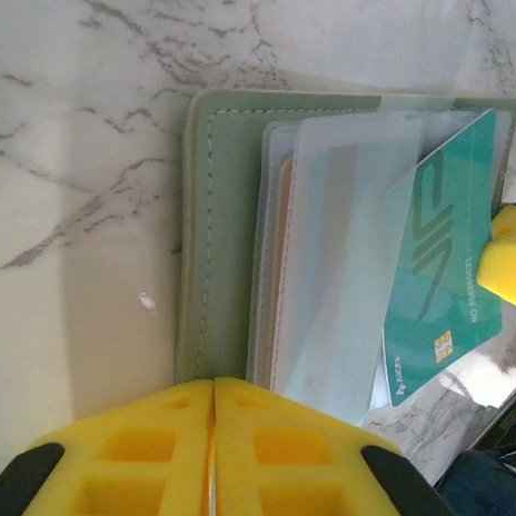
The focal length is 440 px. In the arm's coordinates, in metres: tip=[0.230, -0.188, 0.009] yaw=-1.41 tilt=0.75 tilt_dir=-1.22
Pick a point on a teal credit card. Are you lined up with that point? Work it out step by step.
Teal credit card: pixel (442, 314)
Going straight down, the gripper lands at: (206, 397)
Error right in the image ≈ 0.090 m
Error up in the image ≈ -0.005 m (measured in the arm's xy plane; from this camera angle, the point appears above the landing spot)
Image right, in the arm's axes = (cos(yaw), sin(yaw)) = (cos(-1.41), sin(-1.41)) = (0.160, -0.987)
Image up, in the arm's axes = (-sin(yaw), cos(yaw)) = (0.987, 0.160)
Move = error right * image right + error up * image up = 0.090 * (0.160, -0.987) + (-0.005) * (0.987, 0.160) = (0.009, -0.090) m
Goal = tip + move = (0.230, -0.188) + (0.009, -0.090) = (0.239, -0.278) m
Length of the move = sqrt(0.009^2 + (-0.090)^2) = 0.090 m
Lined up (within 0.02 m)? 0.090 >= 0.02, so no
